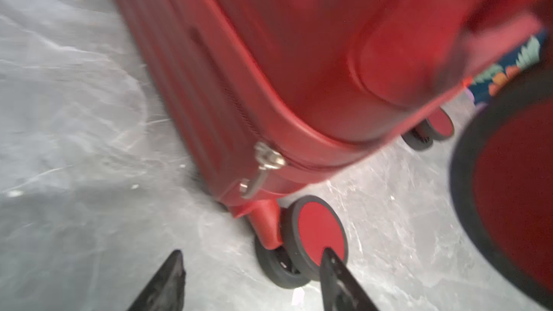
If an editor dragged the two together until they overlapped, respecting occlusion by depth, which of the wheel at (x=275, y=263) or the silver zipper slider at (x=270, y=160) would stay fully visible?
the silver zipper slider

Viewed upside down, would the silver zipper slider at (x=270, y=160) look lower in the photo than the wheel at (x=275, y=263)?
yes

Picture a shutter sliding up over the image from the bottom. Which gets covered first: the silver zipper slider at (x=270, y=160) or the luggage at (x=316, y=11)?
the silver zipper slider

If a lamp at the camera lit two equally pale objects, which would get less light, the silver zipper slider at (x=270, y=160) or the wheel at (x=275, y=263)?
the wheel

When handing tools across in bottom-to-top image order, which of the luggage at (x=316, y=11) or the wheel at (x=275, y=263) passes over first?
the wheel

